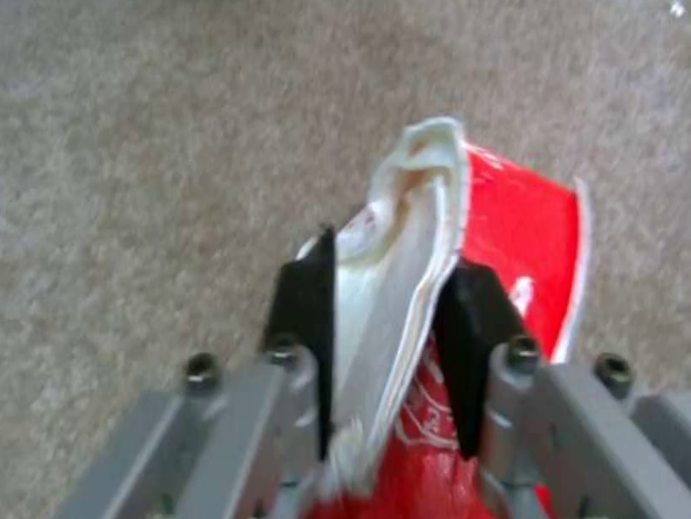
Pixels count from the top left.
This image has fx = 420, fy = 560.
### the spot at (152, 377) or the spot at (624, 29) nearer to camera
the spot at (152, 377)

### the spot at (167, 36) or the spot at (103, 170) nearer to camera
the spot at (103, 170)

### How far is the spot at (624, 29) away from the spot at (626, 125)? I need it in mm.
63 mm

### What's the z-distance of the spot at (161, 62) from the camera? I need it in mm.
205 mm

### distance camera the spot at (42, 107)
I need it in mm.
189 mm

### Are the camera and the spot at (626, 125) less than 100 mm apart?
no

### Kindly provide the distance between the spot at (103, 170) and the spot at (152, 377). I need it in mm.
79 mm

